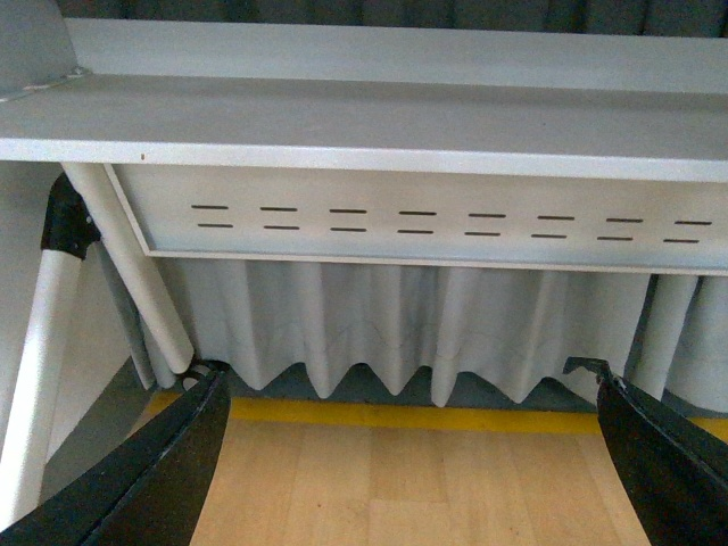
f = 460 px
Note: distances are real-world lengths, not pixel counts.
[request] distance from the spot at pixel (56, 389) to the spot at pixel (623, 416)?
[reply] 591 mm
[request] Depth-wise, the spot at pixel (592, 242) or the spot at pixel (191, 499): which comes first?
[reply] The spot at pixel (191, 499)
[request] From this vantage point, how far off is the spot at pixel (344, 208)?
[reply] 585 mm
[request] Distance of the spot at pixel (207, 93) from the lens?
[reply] 522 mm
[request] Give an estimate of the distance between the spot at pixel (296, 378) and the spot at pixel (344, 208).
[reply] 406 mm
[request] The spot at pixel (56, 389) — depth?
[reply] 512 mm
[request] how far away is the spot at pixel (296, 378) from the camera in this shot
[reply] 862 mm
